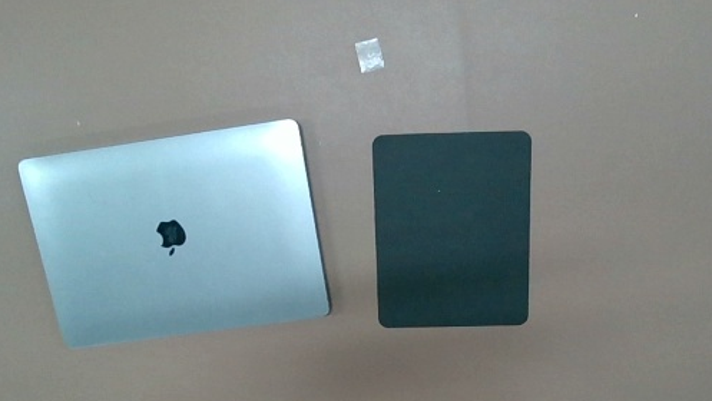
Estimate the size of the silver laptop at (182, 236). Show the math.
True span ≈ 30.4 cm
Edges: (42, 258), (314, 216)
Span in pixels = sqrt((314 - 42)^2 + (258 - 216)^2) = 275 px
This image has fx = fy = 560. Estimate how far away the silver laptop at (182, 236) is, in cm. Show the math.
Distance = focal length * true span / span in pixels = 560 * 30.4 / 275 = 61.9 cm
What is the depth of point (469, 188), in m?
0.58
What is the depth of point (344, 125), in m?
0.57
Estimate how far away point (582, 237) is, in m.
0.58
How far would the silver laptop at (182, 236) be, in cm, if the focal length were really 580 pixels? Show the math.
Distance = focal length * true span / span in pixels = 580 * 30.4 / 275 = 64.1 cm
